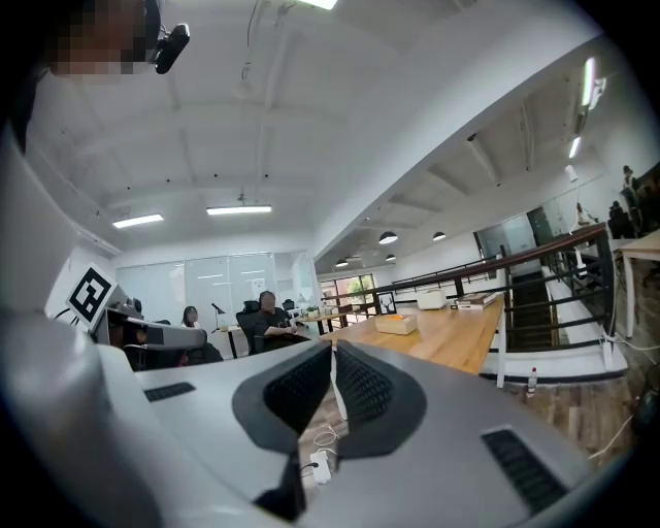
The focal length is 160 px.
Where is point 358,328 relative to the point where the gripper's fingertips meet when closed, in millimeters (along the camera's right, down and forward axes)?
(208, 428, 1012)

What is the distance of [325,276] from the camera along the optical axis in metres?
6.581

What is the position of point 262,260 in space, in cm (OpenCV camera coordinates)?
(-175.0, -10.8, 375.3)

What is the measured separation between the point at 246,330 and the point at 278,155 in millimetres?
3131

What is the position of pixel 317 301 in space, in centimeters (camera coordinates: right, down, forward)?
(-38.2, 97.4, 402.6)

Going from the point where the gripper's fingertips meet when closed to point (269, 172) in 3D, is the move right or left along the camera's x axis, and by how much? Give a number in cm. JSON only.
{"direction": "left", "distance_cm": 134.6}

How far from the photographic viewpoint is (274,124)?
6.515ft

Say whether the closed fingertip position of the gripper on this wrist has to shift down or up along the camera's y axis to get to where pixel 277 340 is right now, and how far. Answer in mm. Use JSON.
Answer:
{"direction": "down", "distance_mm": 852}

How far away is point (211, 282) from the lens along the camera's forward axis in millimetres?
3130

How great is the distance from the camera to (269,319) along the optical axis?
70.76 inches

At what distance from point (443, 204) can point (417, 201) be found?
4.768 feet

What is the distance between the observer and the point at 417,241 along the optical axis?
6.411 metres

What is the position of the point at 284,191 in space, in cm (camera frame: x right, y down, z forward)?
(-112.3, -173.7, 340.4)

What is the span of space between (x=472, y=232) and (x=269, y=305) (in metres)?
6.479

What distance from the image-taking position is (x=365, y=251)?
289.75 inches

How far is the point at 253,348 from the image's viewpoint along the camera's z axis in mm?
1730

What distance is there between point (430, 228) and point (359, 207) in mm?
5085

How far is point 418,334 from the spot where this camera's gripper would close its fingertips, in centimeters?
80.4

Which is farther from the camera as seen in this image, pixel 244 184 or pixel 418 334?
pixel 244 184

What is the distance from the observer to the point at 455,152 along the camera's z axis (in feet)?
9.075

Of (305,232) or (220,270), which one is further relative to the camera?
(305,232)

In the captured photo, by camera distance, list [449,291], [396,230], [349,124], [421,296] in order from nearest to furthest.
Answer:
[421,296] → [349,124] → [449,291] → [396,230]

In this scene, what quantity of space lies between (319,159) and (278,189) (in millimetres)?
1121

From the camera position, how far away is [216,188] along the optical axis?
2711 mm

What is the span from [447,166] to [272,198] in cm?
478.1

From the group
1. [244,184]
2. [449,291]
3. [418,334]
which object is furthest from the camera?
[449,291]
